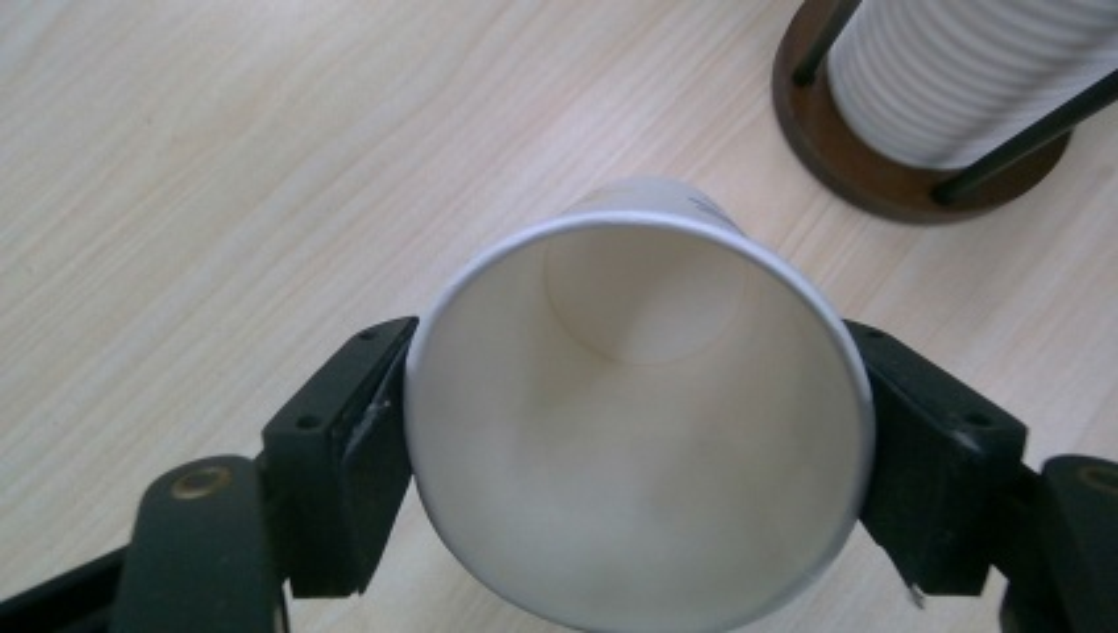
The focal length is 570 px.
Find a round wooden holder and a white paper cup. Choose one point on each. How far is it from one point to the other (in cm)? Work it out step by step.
Round wooden holder: at (882, 185), depth ≈ 20.1 cm
White paper cup: at (639, 389), depth ≈ 13.4 cm
Difference in the image plane ≈ 11.4 cm
Depth difference = 20.1 - 13.4 = 6.7 cm
Total distance = √(difference in the image plane² + depth difference²) = √(11.4² + 6.7²) = 13.2 cm
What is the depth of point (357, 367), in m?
0.079
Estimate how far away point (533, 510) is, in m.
0.094
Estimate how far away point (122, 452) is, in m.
0.189
